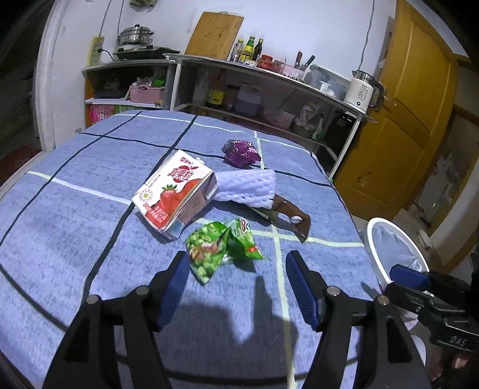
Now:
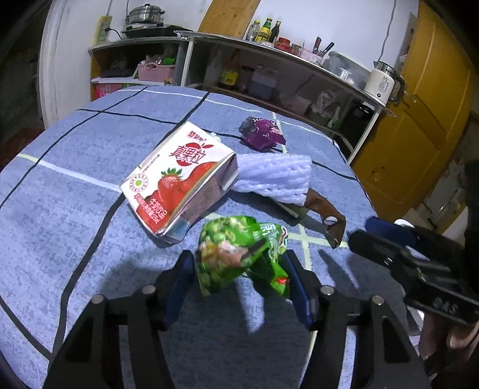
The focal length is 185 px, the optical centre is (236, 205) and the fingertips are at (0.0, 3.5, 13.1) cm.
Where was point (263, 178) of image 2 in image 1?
[238, 189]
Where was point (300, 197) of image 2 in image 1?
[267, 202]
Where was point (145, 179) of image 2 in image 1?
[151, 193]
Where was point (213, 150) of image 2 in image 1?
[198, 171]
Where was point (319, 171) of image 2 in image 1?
[294, 181]
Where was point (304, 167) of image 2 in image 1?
[268, 178]
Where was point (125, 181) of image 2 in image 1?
[135, 194]
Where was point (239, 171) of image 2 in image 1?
[219, 185]
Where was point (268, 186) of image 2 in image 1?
[242, 195]
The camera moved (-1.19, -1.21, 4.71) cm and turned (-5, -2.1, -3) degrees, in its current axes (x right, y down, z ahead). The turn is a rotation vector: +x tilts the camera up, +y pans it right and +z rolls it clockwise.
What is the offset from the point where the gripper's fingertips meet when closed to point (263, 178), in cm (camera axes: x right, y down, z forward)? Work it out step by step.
In image 1: (238, 189)
Lens distortion: too large to triangulate
Depth ≈ 14.5 cm
Right of the camera = (x − centre x) × depth ÷ focal length = (263 − 236) × 14.5 ÷ 185 = 2.1 cm
Down from the camera = (y − centre y) × depth ÷ focal length = (178 − 205) × 14.5 ÷ 185 = -2.1 cm
From the fingertips = (right, down, depth) − fingertips = (2.1, -2.1, 14.5) − (0.0, 3.5, 13.1) = (2.1, -5.6, 1.4) cm
If I closed now, would that point be between the fingertips? no
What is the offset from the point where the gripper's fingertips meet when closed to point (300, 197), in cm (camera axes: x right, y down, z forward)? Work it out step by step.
In image 1: (267, 202)
Lens distortion: too large to triangulate
Depth ≈ 14.5 cm
Right of the camera ≈ 5.2 cm
Down from the camera ≈ -0.7 cm
From the fingertips = (right, down, depth) − fingertips = (5.2, -0.7, 14.5) − (0.0, 3.5, 13.1) = (5.2, -4.2, 1.4) cm
If I closed now, would that point be between the fingertips? no
